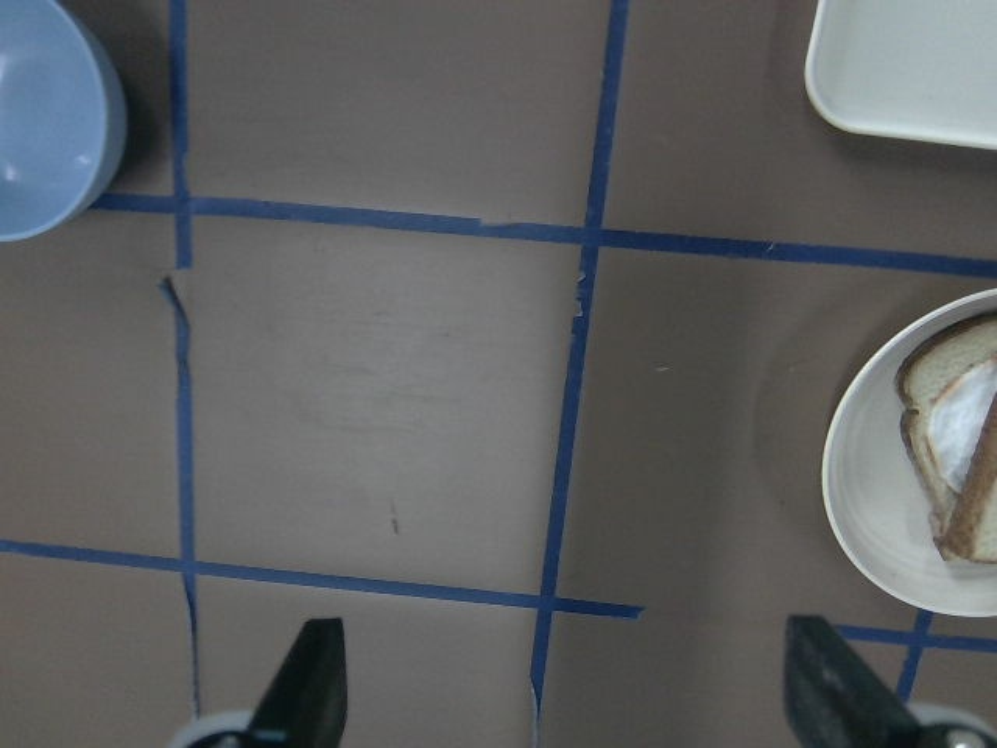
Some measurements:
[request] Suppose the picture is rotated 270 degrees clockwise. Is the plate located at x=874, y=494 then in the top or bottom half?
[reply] Top
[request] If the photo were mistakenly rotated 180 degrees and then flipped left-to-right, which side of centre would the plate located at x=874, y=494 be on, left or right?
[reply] Right
